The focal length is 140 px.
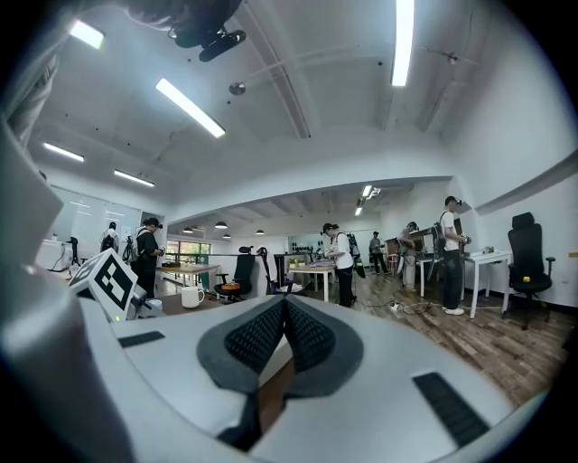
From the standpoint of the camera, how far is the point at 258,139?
2.827 meters

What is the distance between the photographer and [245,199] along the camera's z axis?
2920 mm

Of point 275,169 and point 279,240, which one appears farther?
point 279,240

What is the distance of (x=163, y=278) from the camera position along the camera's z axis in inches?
155.98

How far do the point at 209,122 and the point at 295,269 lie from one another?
275.7cm

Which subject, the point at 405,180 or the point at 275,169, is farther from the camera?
the point at 275,169

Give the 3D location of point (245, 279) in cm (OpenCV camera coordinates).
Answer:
(-72.3, 85.8, 220.0)

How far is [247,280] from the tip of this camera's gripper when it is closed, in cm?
236.4

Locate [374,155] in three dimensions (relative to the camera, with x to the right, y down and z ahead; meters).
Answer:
(1.565, -1.344, 2.040)

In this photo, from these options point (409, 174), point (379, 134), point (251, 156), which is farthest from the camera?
point (251, 156)

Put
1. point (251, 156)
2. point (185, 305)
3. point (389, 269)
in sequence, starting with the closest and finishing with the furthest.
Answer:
point (185, 305), point (251, 156), point (389, 269)

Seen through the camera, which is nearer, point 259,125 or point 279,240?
point 259,125

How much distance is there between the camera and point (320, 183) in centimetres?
235.4

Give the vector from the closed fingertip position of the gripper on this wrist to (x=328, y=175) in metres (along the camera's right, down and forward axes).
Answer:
(0.742, -1.023, 2.209)

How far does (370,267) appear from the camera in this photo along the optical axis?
525.9 cm

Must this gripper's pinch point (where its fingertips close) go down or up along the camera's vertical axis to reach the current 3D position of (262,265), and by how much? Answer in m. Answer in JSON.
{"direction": "down", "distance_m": 0.592}

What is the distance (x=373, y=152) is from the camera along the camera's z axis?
2.050m

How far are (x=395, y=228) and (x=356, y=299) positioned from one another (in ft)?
12.465

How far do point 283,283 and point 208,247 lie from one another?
497.8cm

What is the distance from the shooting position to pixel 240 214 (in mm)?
5574

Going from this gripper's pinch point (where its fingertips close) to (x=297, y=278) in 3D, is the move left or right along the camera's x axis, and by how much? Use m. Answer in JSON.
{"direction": "right", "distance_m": 0.191}

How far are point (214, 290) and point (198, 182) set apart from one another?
325.5 cm

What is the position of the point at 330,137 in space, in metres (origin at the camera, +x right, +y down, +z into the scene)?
(0.859, -1.871, 2.385)

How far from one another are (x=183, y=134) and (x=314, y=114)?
2.923 metres

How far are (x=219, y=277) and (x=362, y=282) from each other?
13.009 ft

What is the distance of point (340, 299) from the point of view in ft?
7.631

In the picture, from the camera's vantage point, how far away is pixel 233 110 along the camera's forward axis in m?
1.997
